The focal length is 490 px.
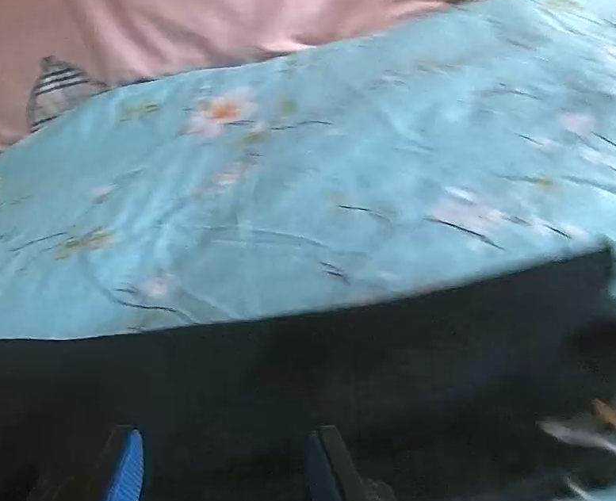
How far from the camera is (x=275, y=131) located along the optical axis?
48.6cm

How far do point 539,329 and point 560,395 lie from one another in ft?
0.102

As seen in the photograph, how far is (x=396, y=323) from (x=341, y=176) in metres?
0.181

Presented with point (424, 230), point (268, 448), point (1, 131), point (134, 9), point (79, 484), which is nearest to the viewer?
point (79, 484)

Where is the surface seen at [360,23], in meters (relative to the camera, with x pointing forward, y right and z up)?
(0.612, 0.080, 0.308)

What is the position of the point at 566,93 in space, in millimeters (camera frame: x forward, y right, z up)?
(349, 217, 133)

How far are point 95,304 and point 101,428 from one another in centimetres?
16.6

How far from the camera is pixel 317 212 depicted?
340mm

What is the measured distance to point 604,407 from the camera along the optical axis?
0.146 metres

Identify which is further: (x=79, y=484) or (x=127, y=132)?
(x=127, y=132)

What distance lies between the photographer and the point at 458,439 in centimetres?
16.0

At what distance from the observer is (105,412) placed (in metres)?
0.234

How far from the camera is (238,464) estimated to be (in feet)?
0.593

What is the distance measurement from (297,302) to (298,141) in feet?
0.707

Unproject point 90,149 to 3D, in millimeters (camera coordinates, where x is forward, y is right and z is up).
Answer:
(633, -300, 151)

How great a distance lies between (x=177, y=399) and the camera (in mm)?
222

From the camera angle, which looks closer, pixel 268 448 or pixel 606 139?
pixel 268 448

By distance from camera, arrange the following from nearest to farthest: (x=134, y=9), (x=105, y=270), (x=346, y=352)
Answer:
(x=346, y=352), (x=105, y=270), (x=134, y=9)

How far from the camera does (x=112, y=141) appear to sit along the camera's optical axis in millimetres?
623

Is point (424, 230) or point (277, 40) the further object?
point (277, 40)

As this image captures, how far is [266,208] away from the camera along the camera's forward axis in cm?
37.5

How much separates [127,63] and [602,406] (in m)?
0.711

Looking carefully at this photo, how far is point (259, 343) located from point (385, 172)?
0.588ft
